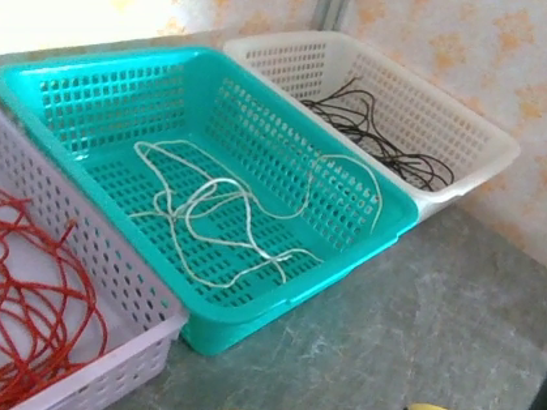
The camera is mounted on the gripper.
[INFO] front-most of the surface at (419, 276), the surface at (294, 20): the surface at (419, 276)
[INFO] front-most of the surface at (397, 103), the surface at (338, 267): the surface at (338, 267)
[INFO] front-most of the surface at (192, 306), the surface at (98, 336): the surface at (192, 306)
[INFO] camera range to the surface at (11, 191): 513 mm
